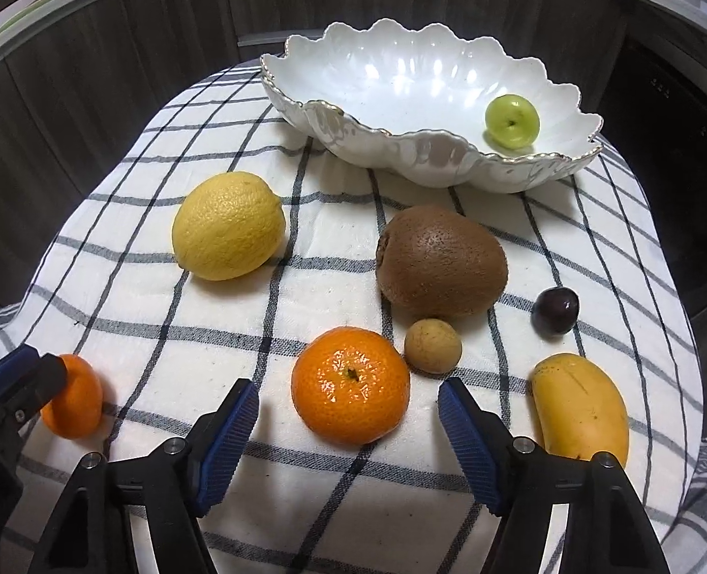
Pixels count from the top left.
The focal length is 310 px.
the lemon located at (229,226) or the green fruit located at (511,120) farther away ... The green fruit
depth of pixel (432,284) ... 0.128m
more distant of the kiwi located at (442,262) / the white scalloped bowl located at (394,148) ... The white scalloped bowl
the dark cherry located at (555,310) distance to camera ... 0.141m
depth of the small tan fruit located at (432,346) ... 0.129m
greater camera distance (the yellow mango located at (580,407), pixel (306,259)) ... Pixel (306,259)
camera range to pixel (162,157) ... 0.239m
